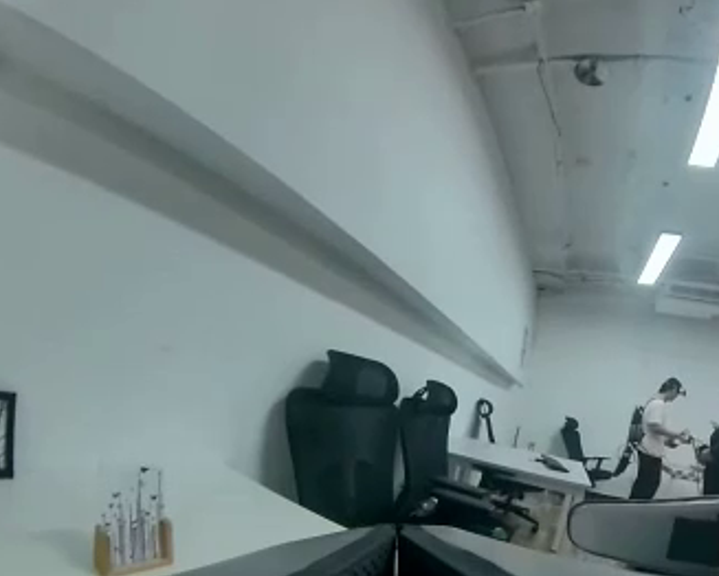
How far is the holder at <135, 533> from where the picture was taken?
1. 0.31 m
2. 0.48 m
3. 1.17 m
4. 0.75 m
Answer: 1.
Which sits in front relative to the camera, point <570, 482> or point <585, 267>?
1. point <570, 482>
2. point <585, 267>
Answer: 1.
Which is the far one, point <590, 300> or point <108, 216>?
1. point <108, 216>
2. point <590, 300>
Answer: 2.
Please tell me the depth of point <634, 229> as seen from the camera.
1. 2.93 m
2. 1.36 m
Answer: 1.
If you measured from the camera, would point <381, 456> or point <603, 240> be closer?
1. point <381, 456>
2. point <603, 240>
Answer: 1.
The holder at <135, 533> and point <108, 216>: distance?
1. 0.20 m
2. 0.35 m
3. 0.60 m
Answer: 3.
